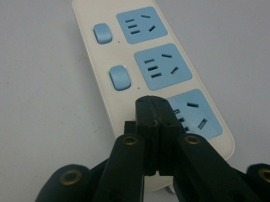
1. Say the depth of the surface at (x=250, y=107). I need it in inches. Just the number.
6.2
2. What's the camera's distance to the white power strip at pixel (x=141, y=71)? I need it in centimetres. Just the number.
13.1
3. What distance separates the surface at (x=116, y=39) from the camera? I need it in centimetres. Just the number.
14.2
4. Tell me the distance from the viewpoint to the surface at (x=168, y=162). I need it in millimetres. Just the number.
76
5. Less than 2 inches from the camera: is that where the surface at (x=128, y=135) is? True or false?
False.
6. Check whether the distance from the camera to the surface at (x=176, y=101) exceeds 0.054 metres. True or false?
True.
